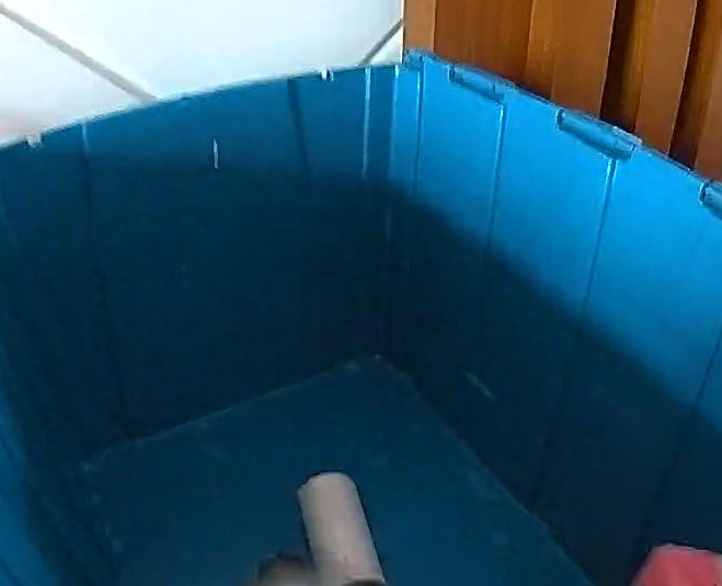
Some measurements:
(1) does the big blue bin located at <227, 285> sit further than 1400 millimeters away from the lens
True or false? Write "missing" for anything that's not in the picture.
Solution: False
